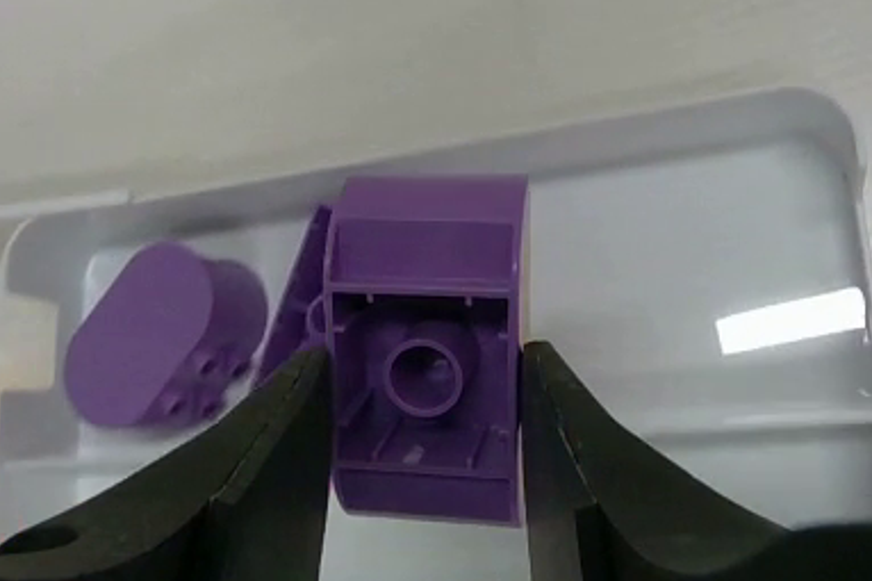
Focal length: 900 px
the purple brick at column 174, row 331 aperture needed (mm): 47
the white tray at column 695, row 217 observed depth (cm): 25
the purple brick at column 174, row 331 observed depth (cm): 27
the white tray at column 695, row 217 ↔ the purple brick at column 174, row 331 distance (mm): 156
